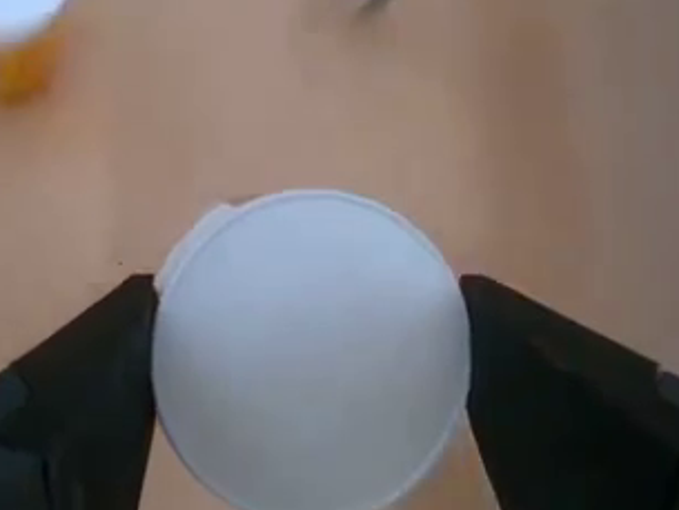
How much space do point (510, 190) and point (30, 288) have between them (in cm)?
18.4

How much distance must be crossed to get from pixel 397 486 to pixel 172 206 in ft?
0.53

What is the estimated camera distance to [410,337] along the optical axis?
0.10 meters

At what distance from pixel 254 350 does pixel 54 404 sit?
3.4cm

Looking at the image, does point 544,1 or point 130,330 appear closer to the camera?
point 130,330

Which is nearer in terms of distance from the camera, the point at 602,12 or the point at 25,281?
the point at 25,281

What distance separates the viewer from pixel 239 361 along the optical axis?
0.10 metres

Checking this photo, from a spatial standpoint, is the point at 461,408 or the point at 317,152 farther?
the point at 317,152

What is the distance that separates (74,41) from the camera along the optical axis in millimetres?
233

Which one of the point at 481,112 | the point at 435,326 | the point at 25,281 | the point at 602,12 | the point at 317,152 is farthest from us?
the point at 602,12

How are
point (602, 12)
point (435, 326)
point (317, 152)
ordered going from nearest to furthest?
point (435, 326)
point (317, 152)
point (602, 12)

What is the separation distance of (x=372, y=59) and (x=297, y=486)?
21.0cm

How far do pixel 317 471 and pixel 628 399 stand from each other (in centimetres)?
4.1

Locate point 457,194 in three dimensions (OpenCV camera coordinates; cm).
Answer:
(4.4, -2.3, 28.7)

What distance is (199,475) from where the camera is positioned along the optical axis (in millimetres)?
96

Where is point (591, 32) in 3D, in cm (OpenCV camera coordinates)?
(10.5, -9.5, 32.3)

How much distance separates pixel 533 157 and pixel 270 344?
228mm

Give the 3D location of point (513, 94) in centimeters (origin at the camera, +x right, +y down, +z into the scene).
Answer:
(6.8, -6.5, 30.3)

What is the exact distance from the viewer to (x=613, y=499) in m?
0.07

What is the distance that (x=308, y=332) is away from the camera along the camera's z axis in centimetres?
9.9

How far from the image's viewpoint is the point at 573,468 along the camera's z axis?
0.08 metres

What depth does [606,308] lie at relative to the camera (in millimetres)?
309

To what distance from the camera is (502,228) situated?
0.962 feet
